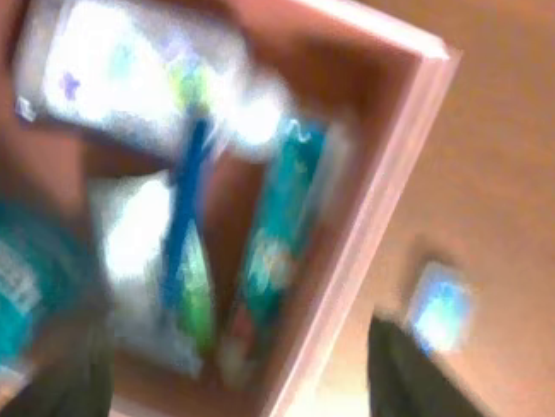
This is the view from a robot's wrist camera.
For a 9.8 cm opening, is the bottle at (x=130, y=60) narrow enough?
1: No
2: Yes
2
The length of the bottle at (x=130, y=60) is what?
1: 6.6 cm
2: 25.6 cm
3: 13.0 cm
4: 50.6 cm
3
